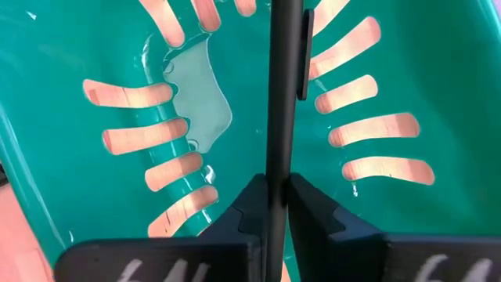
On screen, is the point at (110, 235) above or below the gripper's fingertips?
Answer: below
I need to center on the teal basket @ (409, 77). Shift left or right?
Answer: right
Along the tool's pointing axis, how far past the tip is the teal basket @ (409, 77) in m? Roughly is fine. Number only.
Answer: 0.03
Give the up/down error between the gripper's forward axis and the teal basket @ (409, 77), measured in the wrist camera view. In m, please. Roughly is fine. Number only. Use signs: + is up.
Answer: 0.04
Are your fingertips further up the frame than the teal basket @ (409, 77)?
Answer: no
